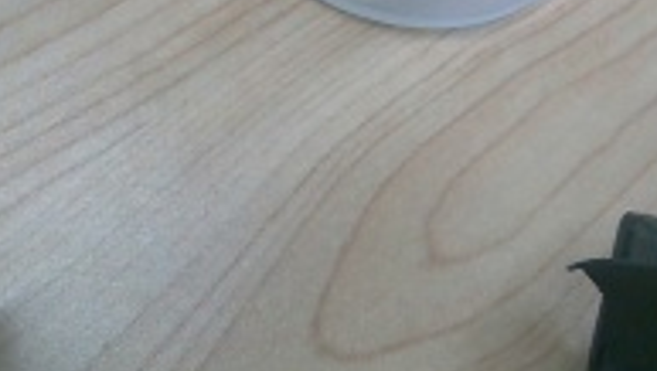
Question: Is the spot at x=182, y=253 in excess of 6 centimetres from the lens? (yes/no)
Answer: Yes.

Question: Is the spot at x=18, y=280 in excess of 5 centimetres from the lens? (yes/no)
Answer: Yes.

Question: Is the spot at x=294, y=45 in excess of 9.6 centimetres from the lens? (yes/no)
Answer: Yes.

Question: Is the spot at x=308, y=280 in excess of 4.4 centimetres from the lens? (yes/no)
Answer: Yes.

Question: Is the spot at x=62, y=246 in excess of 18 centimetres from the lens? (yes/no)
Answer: No.

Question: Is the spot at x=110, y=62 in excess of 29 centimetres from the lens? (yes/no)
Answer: No.

